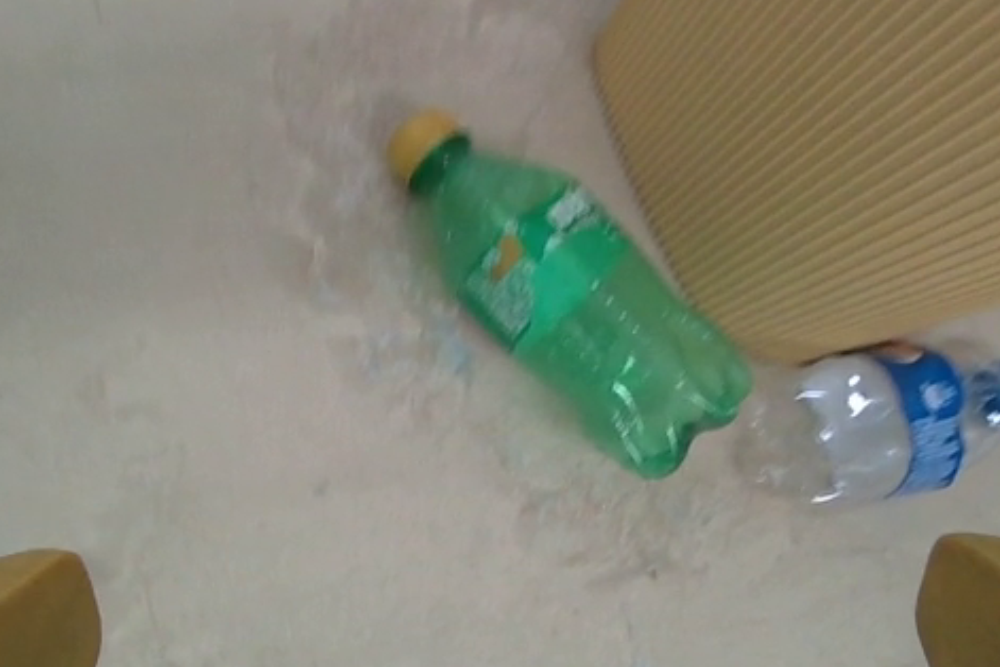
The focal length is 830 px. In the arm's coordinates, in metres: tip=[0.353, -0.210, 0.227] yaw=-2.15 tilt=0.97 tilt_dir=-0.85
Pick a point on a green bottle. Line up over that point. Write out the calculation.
Green bottle: pixel (536, 260)
Going straight down, the gripper lands at: (272, 650)
Offset right in the image ≈ 0.064 m
Offset up in the image ≈ 0.118 m
Image right, in the arm's axes = (cos(yaw), sin(yaw)) = (cos(-2.15), sin(-2.15)) = (-0.547, -0.837)
Image up, in the arm's axes = (-sin(yaw), cos(yaw)) = (0.837, -0.547)
Move = offset right × image right + offset up × image up = 0.064 × (-0.547, -0.837) + 0.118 × (0.837, -0.547) = (0.064, -0.118) m
New position = tip + move = (0.353, -0.210) + (0.064, -0.118) = (0.417, -0.328) m
Length of the move = √(0.064² + (-0.118)²) = 0.134 m
Lined up to begin with (within 0.02 m)? 0.134 ≥ 0.02, so no
